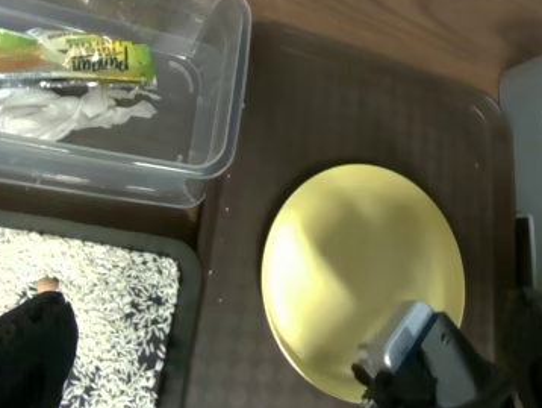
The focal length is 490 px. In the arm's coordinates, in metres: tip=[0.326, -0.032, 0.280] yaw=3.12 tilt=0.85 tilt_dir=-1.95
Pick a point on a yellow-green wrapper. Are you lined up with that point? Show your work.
Yellow-green wrapper: at (2, 56)
Where the gripper would land if lowered straight down: (132, 305)
Offset right in the picture: about -0.107 m
Offset up in the picture: about 0.163 m
Picture right, in the arm's axes = (cos(yaw), sin(yaw)) = (cos(3.12), sin(3.12)) = (-1.000, 0.022)
Picture up, in the arm's axes = (-sin(yaw), cos(yaw)) = (-0.022, -1.000)
Move = offset right * picture right + offset up * picture up = -0.107 * (-1.000, 0.022) + 0.163 * (-0.022, -1.000) = (0.103, -0.165) m
New position = tip + move = (0.326, -0.032) + (0.103, -0.165) = (0.429, -0.197) m
Distance to move = sqrt(0.103^2 + (-0.165)^2) = 0.195 m
Lined up (within 0.02 m)? 0.195 >= 0.02, so no
